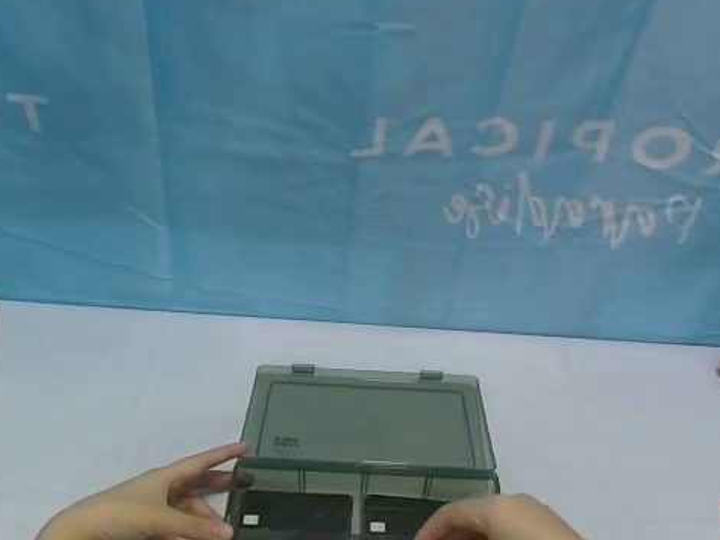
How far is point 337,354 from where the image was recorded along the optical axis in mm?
687

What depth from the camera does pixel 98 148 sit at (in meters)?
0.636

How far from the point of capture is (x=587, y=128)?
62.5 cm

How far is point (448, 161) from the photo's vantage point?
638mm

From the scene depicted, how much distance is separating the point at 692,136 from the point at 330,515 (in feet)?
1.432

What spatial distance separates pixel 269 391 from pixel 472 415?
17.7cm

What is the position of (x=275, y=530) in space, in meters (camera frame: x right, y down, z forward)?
(-0.063, 0.214, 0.518)

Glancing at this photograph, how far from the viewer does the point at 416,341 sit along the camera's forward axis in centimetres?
72.0

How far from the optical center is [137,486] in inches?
18.65

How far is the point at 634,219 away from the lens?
0.660 metres

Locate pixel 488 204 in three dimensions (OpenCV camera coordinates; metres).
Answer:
(0.112, -0.062, 0.665)

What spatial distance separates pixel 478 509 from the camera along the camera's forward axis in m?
0.424

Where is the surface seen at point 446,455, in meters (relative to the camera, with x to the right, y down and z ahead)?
(0.069, 0.163, 0.569)

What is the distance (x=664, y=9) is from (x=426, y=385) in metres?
0.366

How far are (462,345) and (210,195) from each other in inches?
11.21

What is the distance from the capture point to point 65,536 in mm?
423
